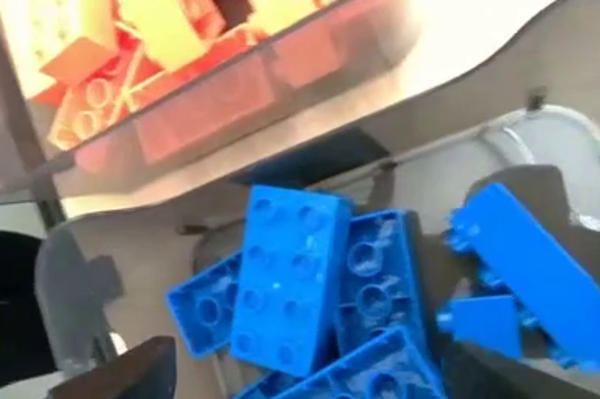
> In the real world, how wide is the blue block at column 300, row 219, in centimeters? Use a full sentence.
For the blue block at column 300, row 219, the width is 3 cm.
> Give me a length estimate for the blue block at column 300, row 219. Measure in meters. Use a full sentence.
Measured along its longest side, the blue block at column 300, row 219 is about 0.06 m.
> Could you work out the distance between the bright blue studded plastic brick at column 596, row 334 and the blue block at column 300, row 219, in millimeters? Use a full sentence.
A string stretched from the bright blue studded plastic brick at column 596, row 334 to the blue block at column 300, row 219 would measure 98 mm.
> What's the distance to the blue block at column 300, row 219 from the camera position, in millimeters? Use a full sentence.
Along the camera's viewing axis, the blue block at column 300, row 219 is 173 mm out.
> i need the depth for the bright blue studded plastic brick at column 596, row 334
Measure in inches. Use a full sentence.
The bright blue studded plastic brick at column 596, row 334 is at a depth of 6 in.
